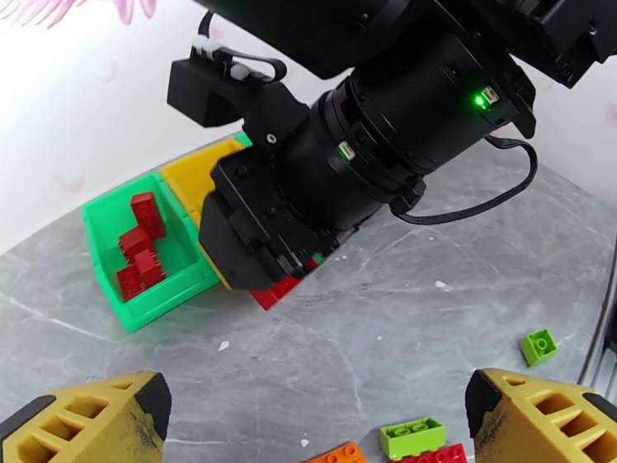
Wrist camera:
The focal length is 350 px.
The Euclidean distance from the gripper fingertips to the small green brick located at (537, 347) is 31.1 cm.
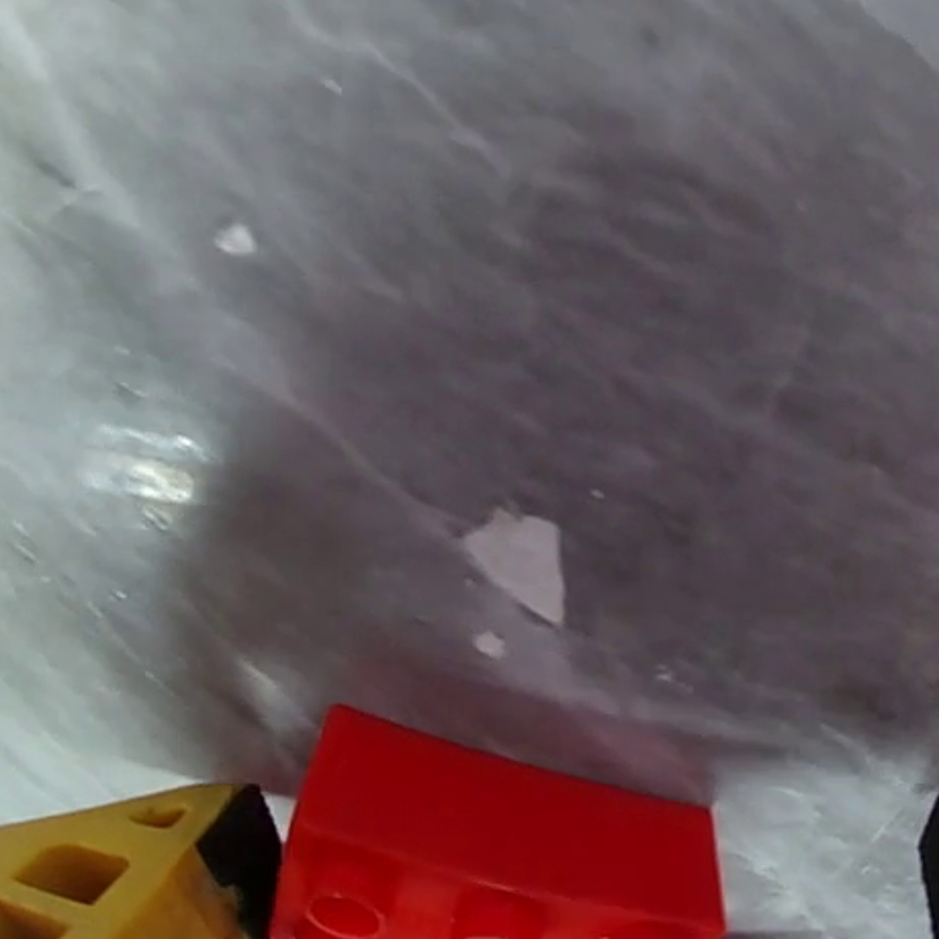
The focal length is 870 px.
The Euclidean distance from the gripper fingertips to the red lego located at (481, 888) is 1.9 cm.
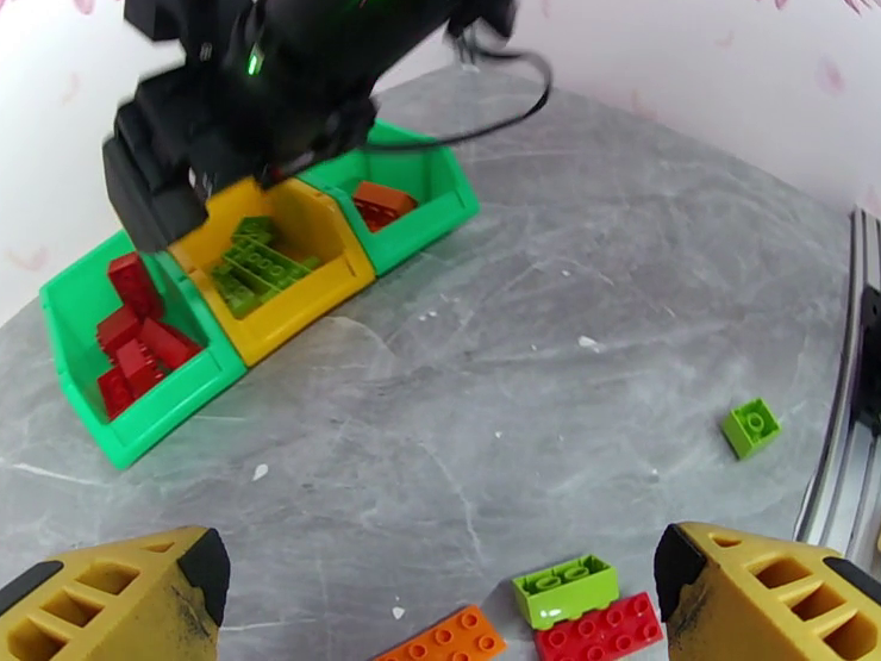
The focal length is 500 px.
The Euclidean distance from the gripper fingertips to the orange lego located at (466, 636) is 17.6 cm.
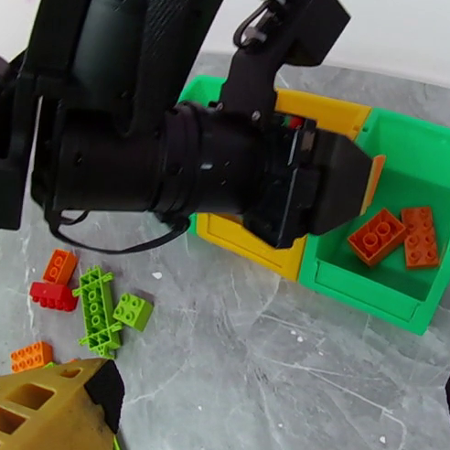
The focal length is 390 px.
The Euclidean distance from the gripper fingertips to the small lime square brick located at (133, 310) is 32.2 cm.
